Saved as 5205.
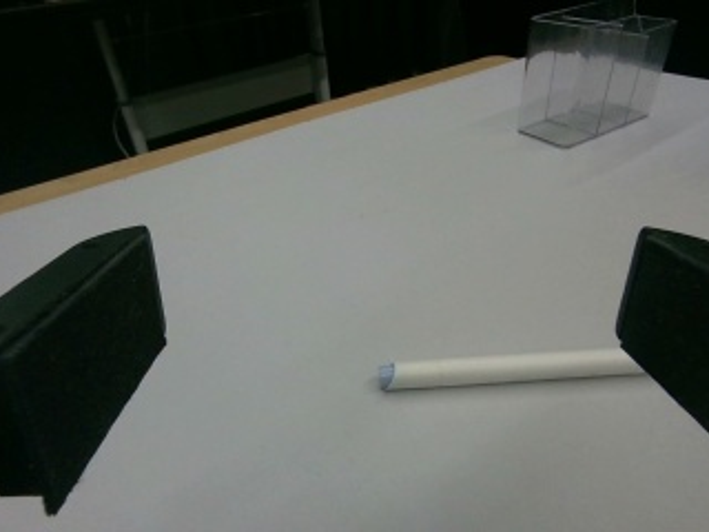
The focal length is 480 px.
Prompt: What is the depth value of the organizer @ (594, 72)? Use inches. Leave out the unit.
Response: 15.8

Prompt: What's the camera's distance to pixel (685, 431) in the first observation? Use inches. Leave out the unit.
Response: 8.1

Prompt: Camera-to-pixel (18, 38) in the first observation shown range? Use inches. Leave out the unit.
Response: 61.8

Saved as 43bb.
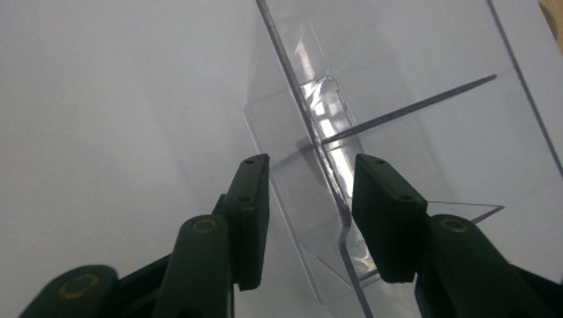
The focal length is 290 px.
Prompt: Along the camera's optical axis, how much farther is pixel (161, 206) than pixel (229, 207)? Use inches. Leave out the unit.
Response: 3.4

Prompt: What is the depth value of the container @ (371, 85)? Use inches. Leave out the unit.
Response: 7.4

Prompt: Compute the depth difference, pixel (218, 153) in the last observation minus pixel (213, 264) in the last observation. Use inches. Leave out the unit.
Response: 4.3

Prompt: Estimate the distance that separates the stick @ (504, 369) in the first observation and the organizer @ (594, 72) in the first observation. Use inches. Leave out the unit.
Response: 11.9

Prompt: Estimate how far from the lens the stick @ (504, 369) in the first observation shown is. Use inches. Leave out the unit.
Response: 9.0

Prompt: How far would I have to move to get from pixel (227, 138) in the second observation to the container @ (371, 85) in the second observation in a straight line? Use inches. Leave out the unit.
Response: 3.9

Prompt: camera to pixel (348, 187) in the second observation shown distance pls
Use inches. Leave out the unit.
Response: 7.0

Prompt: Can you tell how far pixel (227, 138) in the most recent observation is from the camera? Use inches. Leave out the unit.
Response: 6.5

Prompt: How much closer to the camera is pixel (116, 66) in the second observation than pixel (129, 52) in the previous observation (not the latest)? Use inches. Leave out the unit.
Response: 65.7

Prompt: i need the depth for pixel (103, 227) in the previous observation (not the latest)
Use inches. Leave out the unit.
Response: 15.4

